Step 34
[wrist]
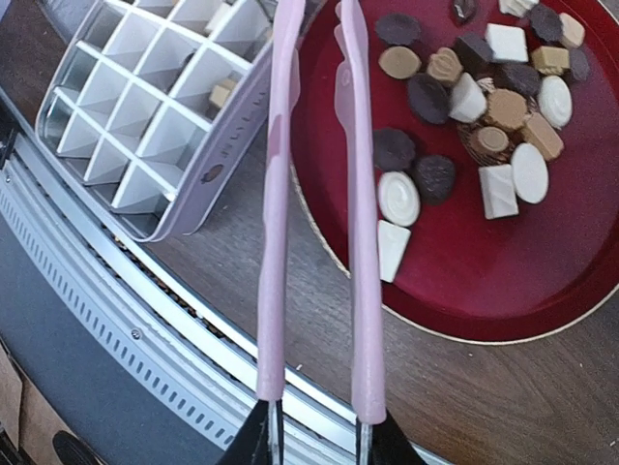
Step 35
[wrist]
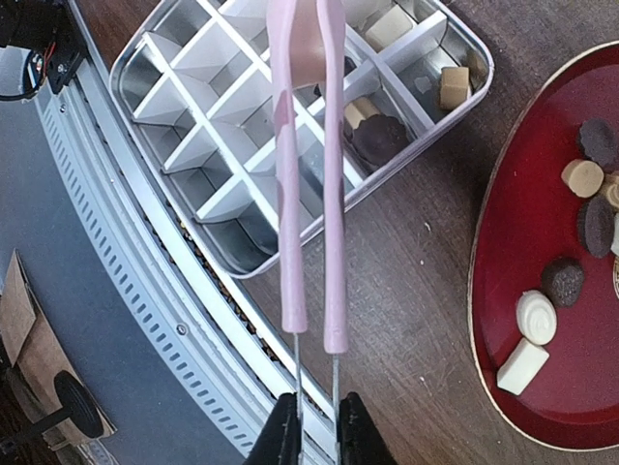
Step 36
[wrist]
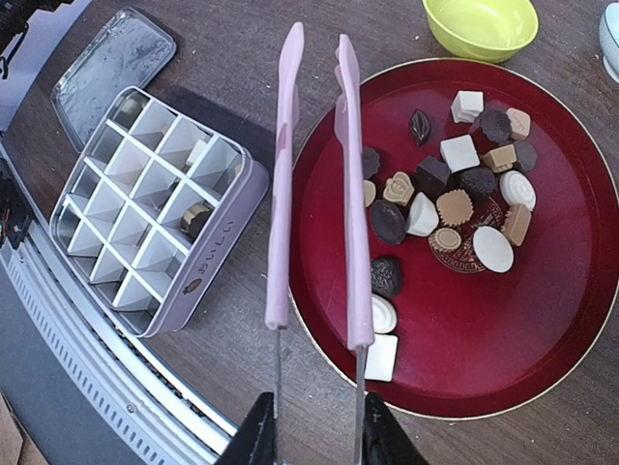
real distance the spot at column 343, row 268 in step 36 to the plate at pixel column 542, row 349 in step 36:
19.1cm
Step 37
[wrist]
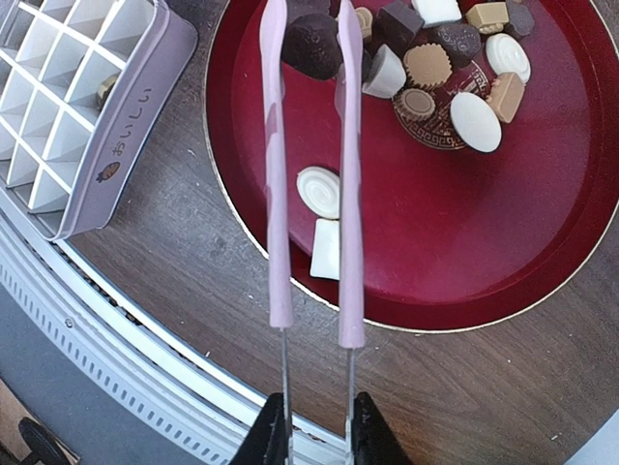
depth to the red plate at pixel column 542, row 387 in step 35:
18.5cm
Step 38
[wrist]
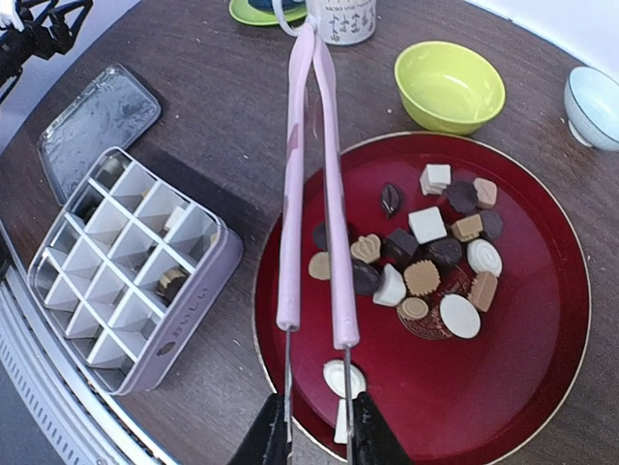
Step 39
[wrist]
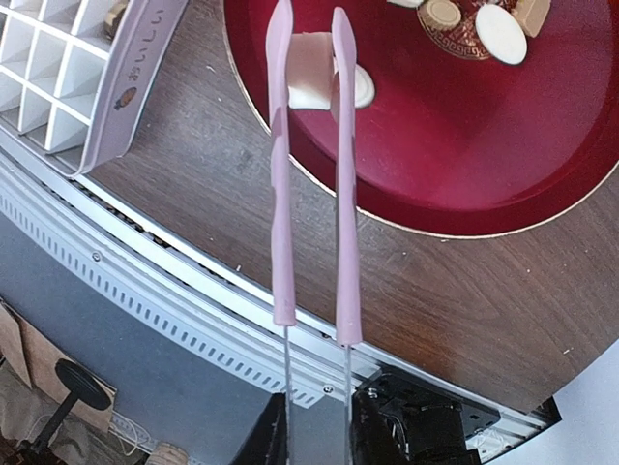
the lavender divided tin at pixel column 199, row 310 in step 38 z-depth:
27.0cm
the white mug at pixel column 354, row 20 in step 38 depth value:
33.2cm
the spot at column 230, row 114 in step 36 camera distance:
30.8cm
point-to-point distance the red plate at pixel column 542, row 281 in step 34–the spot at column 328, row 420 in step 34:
20.5cm
